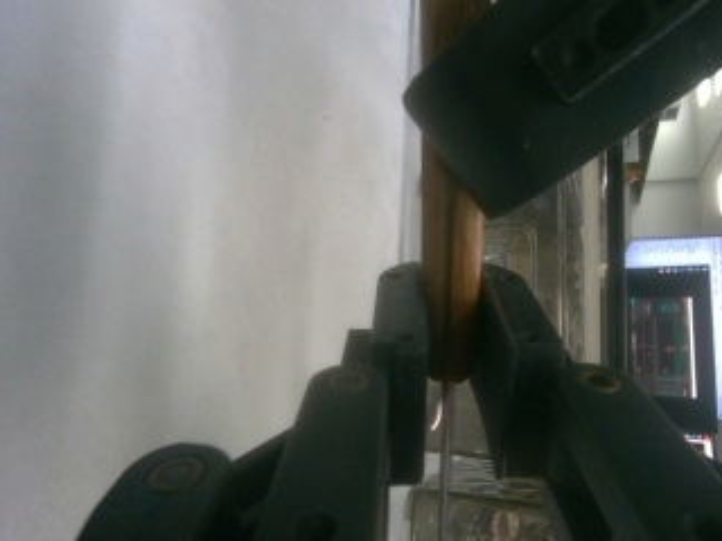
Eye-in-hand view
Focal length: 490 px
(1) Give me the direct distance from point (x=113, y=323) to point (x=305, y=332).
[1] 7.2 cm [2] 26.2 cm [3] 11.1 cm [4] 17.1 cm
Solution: [1]
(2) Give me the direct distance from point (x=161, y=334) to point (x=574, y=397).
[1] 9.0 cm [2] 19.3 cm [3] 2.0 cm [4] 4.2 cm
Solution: [1]
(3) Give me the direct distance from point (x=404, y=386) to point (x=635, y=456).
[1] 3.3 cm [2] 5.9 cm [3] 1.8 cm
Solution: [1]
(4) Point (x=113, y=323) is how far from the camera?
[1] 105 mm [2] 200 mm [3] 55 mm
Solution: [1]
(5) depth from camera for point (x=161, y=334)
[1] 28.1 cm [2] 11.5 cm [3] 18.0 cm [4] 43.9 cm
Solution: [2]
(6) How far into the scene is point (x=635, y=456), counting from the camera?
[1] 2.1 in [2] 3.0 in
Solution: [1]
